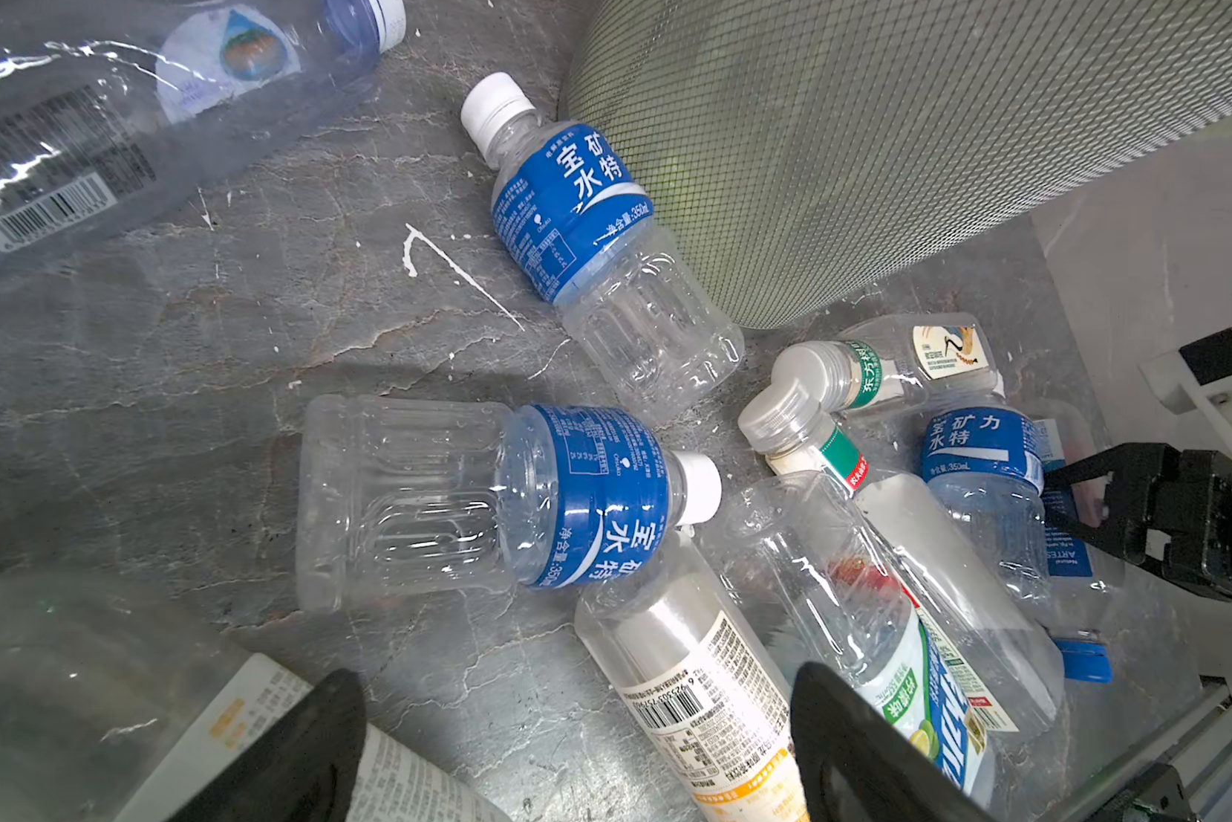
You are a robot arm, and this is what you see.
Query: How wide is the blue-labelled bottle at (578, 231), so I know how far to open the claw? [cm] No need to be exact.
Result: Looks like 6 cm.
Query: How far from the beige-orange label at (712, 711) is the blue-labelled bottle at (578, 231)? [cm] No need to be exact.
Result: About 18 cm, straight-line.
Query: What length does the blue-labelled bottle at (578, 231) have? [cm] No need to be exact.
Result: About 16 cm.
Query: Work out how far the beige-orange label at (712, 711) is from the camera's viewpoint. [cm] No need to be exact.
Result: Around 18 cm.
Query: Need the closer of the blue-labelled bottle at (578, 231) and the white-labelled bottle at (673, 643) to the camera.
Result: The white-labelled bottle is in front.
